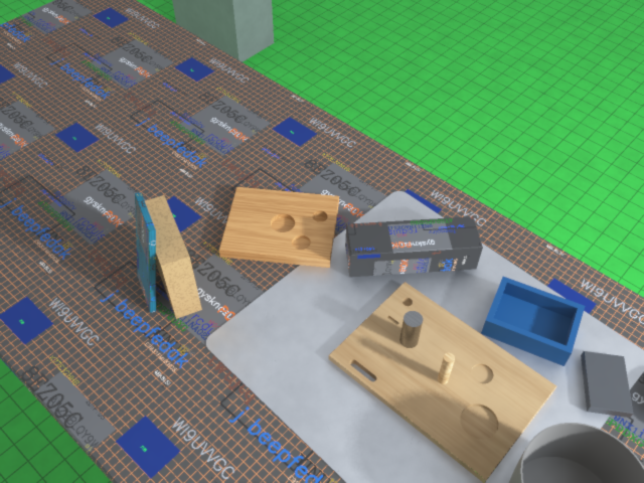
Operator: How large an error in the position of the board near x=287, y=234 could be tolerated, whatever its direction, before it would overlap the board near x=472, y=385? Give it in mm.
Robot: 86 mm
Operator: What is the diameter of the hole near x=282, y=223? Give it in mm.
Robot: 32 mm
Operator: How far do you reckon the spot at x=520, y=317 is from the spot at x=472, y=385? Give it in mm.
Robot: 114 mm
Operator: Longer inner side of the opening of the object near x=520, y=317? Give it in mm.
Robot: 83 mm
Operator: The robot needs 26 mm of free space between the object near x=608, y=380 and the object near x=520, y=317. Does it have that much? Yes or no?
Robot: no
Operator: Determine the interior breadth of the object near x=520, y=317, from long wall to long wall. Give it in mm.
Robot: 56 mm
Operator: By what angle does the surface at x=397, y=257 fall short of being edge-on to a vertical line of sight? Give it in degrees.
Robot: 2°
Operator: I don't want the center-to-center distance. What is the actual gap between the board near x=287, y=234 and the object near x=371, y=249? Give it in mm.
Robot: 16 mm
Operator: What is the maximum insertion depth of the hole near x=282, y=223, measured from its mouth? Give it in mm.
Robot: 8 mm
